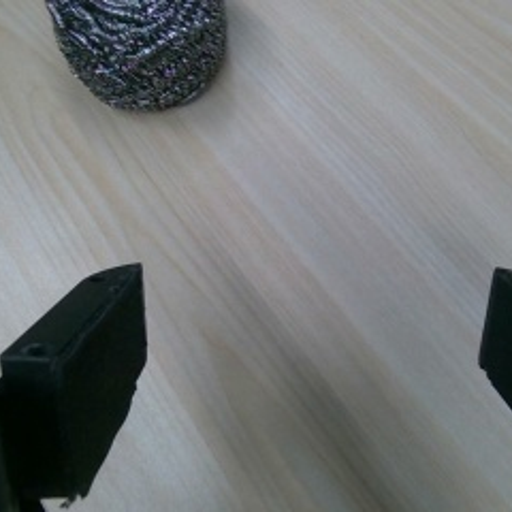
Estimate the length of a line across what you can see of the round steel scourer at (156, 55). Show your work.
Physical size: about 5.1 cm
Edges: (67, 55), (222, 55)
Size in pixels = 222 - 67 = 155 px
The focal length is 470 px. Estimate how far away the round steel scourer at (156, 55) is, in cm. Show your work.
Distance from the camera = focal length * physical size / size in pixels = 470 * 5.1 / 155 = 15.5 cm
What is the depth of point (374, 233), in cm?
15.7
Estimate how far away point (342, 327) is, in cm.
14.9
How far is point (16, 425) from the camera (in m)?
0.064
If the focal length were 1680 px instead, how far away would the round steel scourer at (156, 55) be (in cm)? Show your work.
Distance from the camera = focal length * physical size / size in pixels = 1680 * 5.1 / 155 = 55.3 cm
